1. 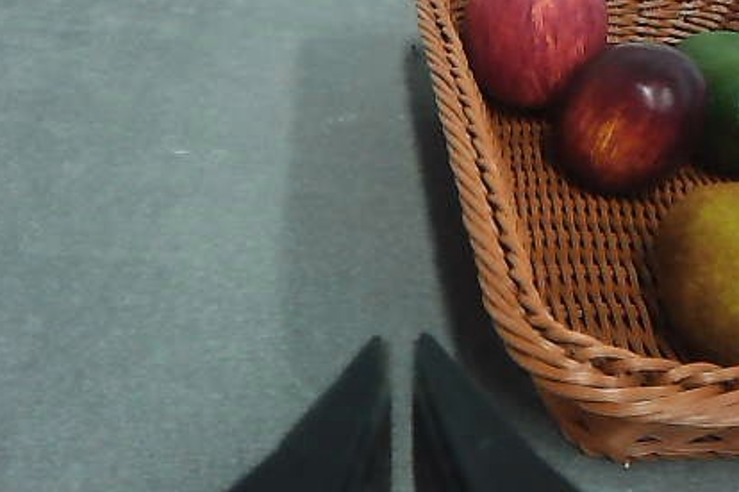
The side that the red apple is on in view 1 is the right.
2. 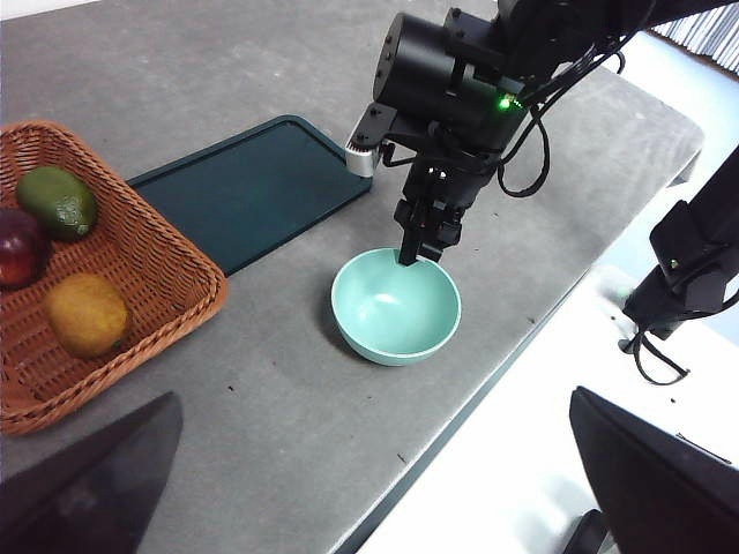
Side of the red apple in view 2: left.
